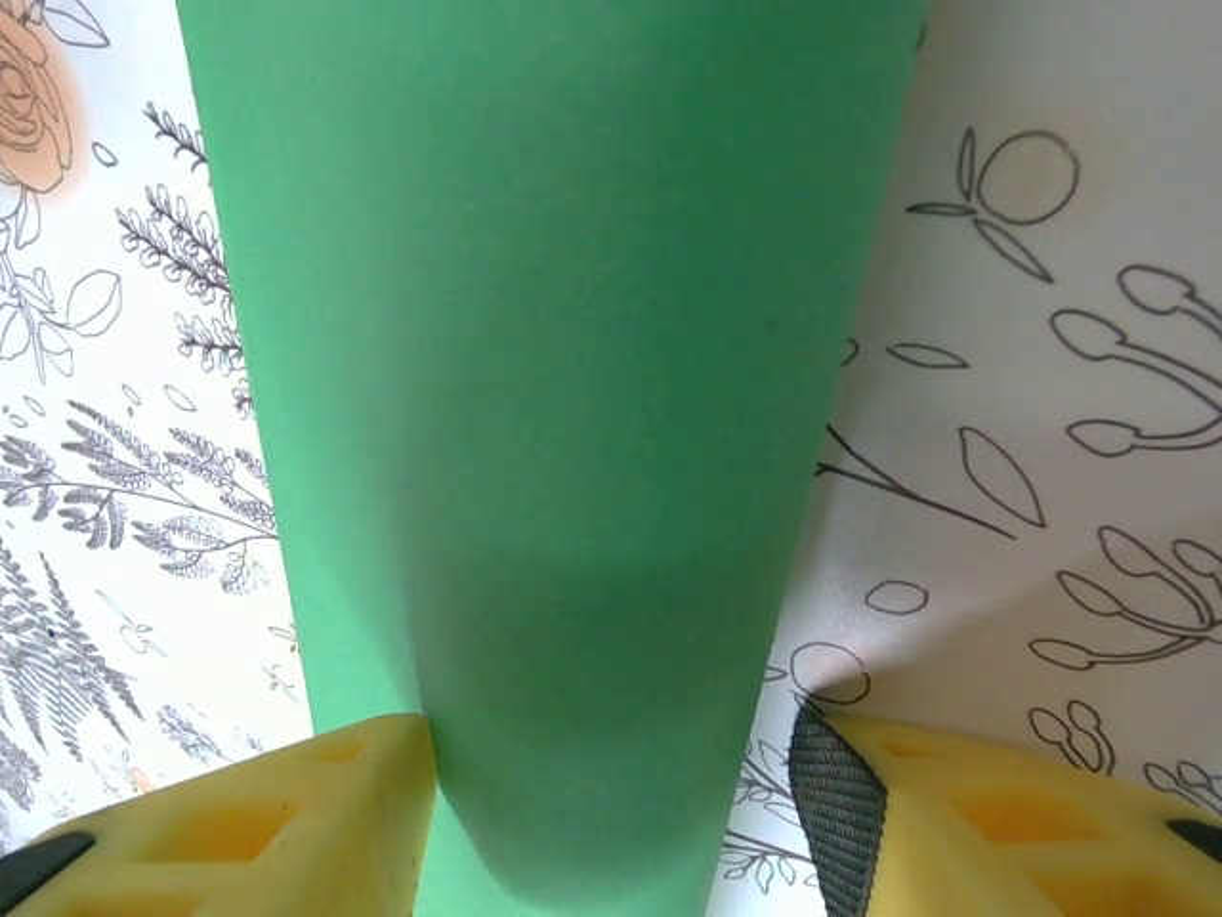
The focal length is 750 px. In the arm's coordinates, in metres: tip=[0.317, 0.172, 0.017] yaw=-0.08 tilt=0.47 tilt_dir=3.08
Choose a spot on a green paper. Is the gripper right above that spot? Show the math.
Green paper: pixel (548, 239)
Going straight down, the gripper lands at: (626, 742)
Offset right in the picture ~ -0.004 m
Offset up in the picture ~ 0.062 m
Picture right, in the arm's axes = (cos(yaw), sin(yaw)) = (cos(-0.08), sin(-0.08)) = (0.997, -0.080)
Picture up, in the arm's axes = (-sin(yaw), cos(yaw)) = (0.080, 0.997)
Move = offset right * picture right + offset up * picture up = -0.004 * (0.997, -0.080) + 0.062 * (0.080, 0.997) = (0.001, 0.062) m
Goal = tip + move = (0.317, 0.172) + (0.001, 0.062) = (0.318, 0.234) m
Length of the move = sqrt(0.001**2 + 0.062**2) = 0.062 m
Lined up (within 0.02 m)? 0.062 >= 0.02, so no
